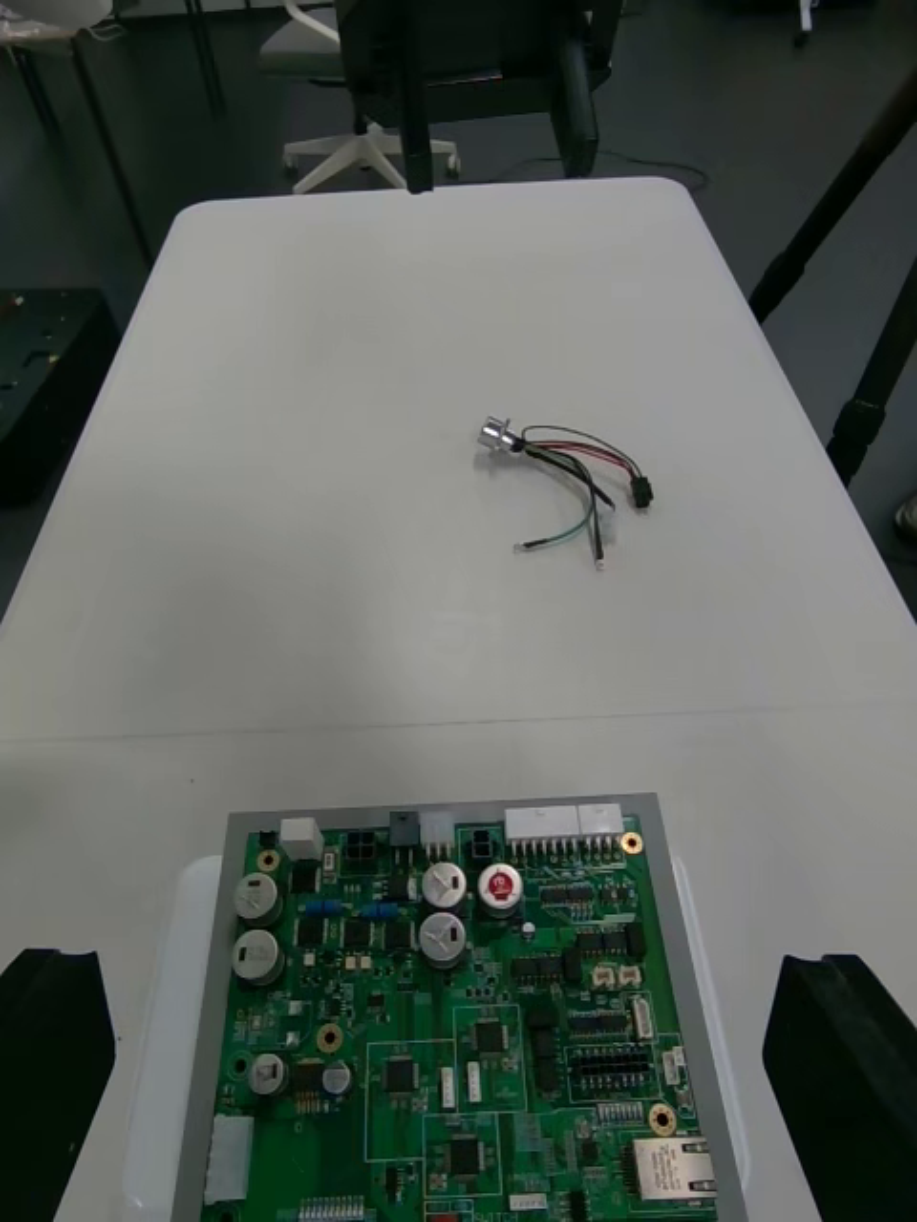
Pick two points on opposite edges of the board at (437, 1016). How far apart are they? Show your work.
Physical size ~ 17.2 cm
Opposite edges: (226, 1016), (677, 1016)
Size in pixels = 677 - 226 = 451 px
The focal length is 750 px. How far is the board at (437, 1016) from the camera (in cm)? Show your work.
Depth = focal length * physical size / size in pixels = 750 * 17.2 / 451 = 28.6 cm
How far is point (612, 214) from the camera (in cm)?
102.3
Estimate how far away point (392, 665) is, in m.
0.566
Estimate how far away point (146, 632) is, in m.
0.595
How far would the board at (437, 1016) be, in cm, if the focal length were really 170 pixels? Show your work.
Depth = focal length * physical size / size in pixels = 170 * 17.2 / 451 = 6.5 cm
